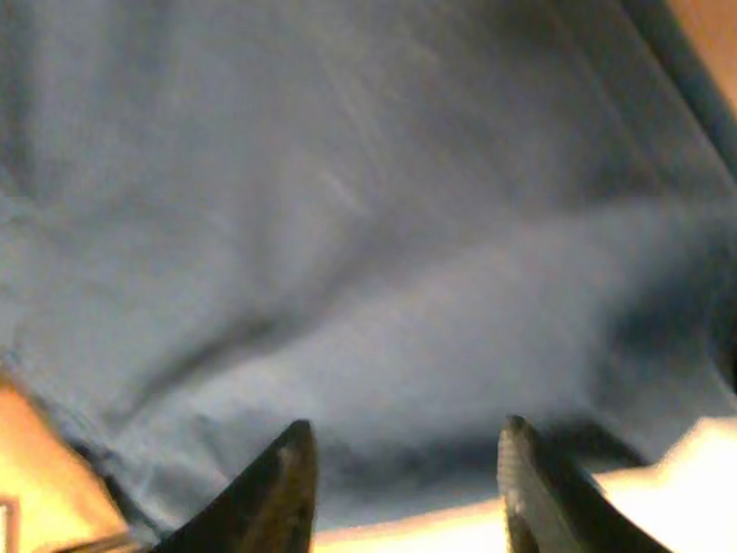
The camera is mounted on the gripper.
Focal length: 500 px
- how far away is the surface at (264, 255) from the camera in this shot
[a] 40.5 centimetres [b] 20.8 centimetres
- b
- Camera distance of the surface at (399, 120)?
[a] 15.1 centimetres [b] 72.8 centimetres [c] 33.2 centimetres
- a
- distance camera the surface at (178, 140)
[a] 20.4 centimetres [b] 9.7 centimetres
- a
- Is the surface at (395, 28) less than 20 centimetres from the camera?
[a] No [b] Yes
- b
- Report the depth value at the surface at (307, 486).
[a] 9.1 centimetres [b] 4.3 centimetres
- a
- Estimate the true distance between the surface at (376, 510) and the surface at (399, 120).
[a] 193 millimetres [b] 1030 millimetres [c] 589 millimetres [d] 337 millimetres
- a
